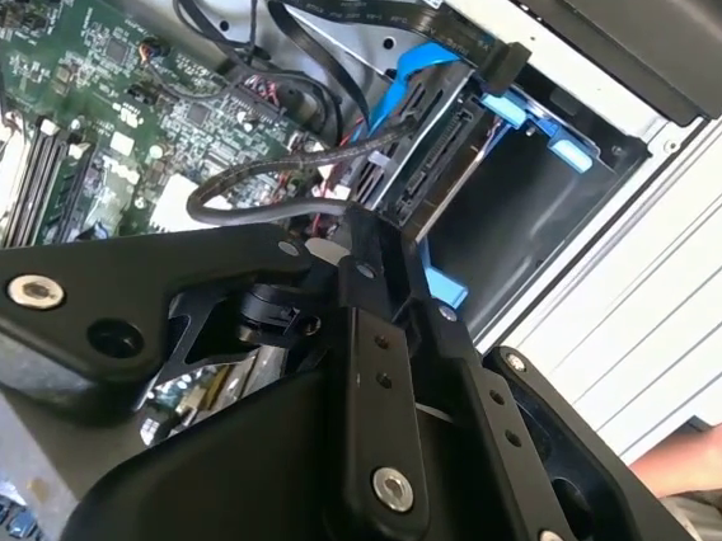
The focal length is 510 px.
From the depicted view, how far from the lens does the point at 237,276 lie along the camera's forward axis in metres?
0.098

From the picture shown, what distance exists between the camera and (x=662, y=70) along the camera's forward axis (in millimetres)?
157

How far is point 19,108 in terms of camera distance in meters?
0.329

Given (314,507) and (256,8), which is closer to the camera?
(314,507)

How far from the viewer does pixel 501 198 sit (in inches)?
10.76

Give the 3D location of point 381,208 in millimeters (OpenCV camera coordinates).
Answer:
(9, -26, 208)

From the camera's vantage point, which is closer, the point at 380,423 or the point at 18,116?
the point at 380,423

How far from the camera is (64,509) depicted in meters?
0.061

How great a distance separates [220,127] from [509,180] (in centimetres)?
18.5

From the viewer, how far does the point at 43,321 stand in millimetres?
67

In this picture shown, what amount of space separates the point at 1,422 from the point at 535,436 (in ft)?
0.312

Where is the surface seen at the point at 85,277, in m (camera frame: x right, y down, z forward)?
(-0.043, 0.001, 0.077)

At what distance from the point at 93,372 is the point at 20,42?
34.2 cm

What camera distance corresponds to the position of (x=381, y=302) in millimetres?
115

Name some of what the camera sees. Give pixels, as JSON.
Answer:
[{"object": "black disk wire", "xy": [280, 208]}]

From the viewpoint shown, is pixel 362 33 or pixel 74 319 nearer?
pixel 74 319

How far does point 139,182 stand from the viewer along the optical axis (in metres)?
0.347
